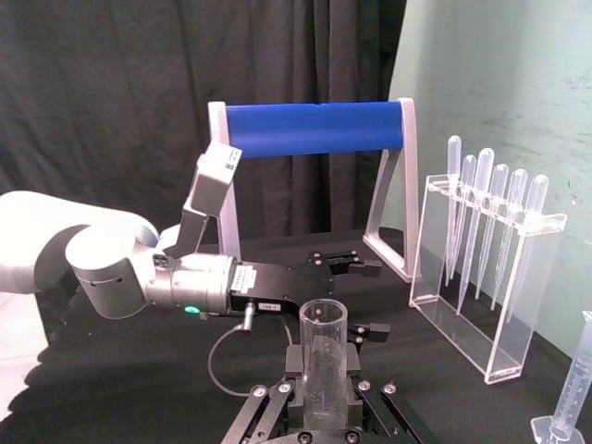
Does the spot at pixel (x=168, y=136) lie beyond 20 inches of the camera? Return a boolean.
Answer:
true
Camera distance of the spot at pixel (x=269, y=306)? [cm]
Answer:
Roughly 34.4 centimetres from the viewpoint.
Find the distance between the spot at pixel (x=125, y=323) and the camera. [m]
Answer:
About 0.493 metres from the camera.
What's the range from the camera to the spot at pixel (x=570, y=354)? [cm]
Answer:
About 70.5 centimetres from the camera.
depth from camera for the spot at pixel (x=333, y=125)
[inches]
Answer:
Depth: 20.4 inches.
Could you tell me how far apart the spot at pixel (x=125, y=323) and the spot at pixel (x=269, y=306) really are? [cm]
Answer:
About 26.3 centimetres, straight-line.
